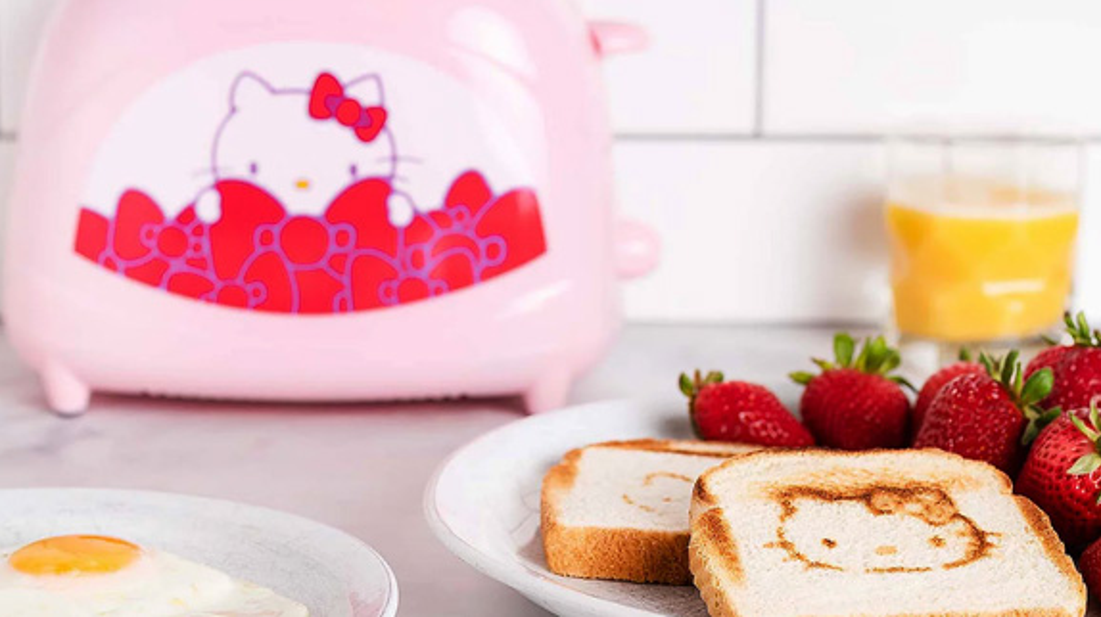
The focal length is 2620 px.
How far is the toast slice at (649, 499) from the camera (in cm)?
77.9
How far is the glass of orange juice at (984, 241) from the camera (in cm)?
98.4
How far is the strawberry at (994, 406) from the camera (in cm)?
80.7
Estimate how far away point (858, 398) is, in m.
0.847
